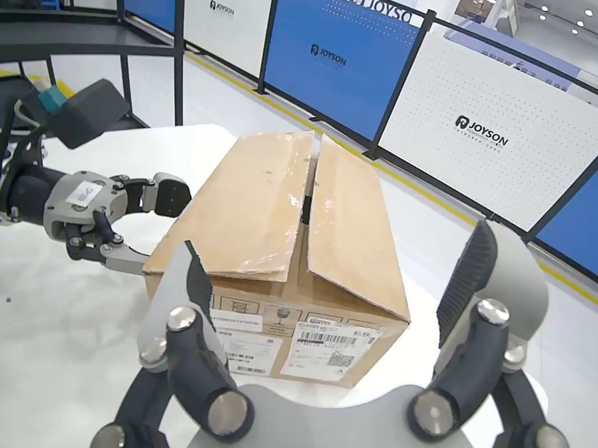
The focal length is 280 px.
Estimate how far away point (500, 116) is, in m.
1.964
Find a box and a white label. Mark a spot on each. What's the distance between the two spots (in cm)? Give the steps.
Box: at (289, 232), depth ~ 27.2 cm
White label: at (325, 350), depth ~ 29.6 cm
Gap in the image plane ~ 13.0 cm
Depth gap = 29.6 - 27.2 = 2.4 cm
Total distance = sqrt(gap in the image plane**2 + depth gap**2) = sqrt(13.0**2 + 2.4**2) = 13.2 cm
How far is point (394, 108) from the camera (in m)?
2.346
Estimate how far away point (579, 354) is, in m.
1.386
